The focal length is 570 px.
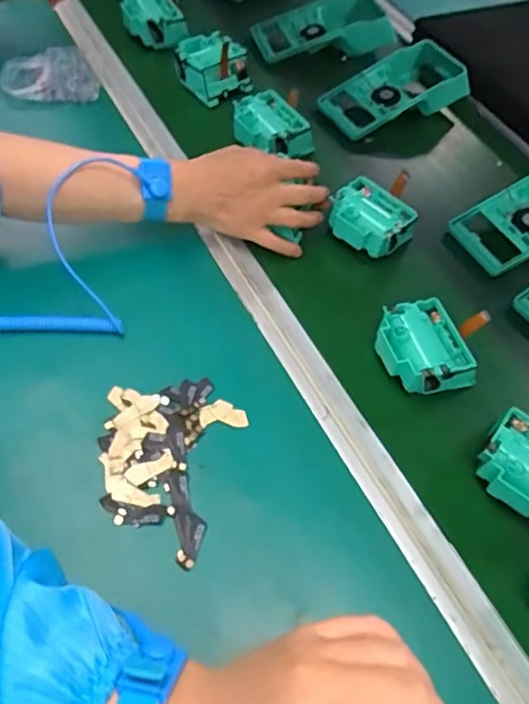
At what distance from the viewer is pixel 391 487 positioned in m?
0.436

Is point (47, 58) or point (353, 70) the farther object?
point (353, 70)

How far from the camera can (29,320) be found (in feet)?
1.549

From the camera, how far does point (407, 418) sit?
18.88 inches

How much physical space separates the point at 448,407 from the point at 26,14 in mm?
664

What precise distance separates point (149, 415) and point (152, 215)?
188 millimetres

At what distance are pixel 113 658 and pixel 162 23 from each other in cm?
75.3

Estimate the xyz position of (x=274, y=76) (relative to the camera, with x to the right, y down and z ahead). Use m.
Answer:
(0.013, -0.359, 0.769)

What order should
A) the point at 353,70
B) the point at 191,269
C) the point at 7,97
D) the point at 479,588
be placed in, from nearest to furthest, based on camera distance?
the point at 479,588, the point at 191,269, the point at 7,97, the point at 353,70

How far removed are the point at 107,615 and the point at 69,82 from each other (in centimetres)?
59.9

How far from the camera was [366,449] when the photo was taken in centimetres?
45.3

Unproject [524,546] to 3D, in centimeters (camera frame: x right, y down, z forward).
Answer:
(19.4, 14.6, 42.8)

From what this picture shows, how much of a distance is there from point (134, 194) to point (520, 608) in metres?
0.444

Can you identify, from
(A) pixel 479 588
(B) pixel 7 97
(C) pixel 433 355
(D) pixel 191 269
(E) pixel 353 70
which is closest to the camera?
(A) pixel 479 588

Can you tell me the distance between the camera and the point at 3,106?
653mm

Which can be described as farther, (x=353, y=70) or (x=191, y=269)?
(x=353, y=70)

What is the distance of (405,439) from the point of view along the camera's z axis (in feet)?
1.546

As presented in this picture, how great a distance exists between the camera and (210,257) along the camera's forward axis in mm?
558

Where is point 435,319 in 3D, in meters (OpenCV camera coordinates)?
(0.148, -0.028, 0.504)

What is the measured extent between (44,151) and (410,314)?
0.329 metres

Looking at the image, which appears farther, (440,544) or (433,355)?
(433,355)

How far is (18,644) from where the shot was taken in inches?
10.56

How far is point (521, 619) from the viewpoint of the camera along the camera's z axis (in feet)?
1.316
